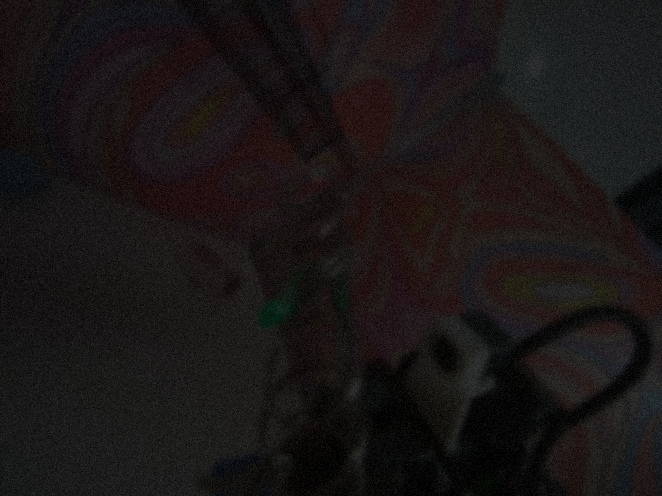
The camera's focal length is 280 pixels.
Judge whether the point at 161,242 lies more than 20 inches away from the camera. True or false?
true
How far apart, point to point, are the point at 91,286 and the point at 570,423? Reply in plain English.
Best guess: 23.8 inches.
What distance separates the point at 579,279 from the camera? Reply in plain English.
It's about 26.0 inches away.
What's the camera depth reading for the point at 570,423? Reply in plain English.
Looks like 8.1 inches.
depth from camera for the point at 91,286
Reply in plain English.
Its depth is about 17.4 inches.
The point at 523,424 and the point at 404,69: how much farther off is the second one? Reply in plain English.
By about 19.3 inches.
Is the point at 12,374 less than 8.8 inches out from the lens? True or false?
false
